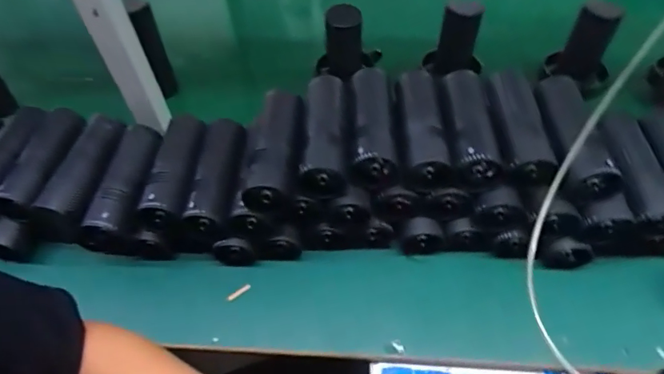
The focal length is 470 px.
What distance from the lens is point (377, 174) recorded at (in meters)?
0.548

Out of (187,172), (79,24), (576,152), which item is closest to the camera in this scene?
(576,152)

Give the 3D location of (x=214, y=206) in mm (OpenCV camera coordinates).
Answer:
(-141, 23, 559)

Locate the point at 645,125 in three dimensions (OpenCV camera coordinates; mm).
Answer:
(404, -80, 615)

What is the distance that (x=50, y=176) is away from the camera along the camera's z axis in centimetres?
59.7

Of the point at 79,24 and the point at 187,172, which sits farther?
the point at 79,24

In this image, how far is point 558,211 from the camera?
54.3cm

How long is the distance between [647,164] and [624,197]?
0.066 meters

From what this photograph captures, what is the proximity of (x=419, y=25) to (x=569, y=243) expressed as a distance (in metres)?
0.797

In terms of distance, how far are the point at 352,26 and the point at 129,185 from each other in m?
0.369

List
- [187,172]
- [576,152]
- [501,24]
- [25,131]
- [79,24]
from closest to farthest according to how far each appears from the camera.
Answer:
[576,152]
[187,172]
[25,131]
[501,24]
[79,24]

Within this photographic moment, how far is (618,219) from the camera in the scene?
532 millimetres

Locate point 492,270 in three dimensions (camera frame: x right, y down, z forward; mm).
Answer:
(195, 101, 577)

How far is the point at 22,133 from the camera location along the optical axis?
2.154ft

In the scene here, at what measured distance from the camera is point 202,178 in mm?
574

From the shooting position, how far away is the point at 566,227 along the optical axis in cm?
55.4

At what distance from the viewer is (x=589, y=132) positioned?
1.695 ft

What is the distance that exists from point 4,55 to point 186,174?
0.725 metres

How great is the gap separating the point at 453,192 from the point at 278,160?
207 mm

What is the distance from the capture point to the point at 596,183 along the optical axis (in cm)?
52.5

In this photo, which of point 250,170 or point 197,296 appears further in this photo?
point 197,296

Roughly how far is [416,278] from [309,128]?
228mm

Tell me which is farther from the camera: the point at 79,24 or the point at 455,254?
the point at 79,24
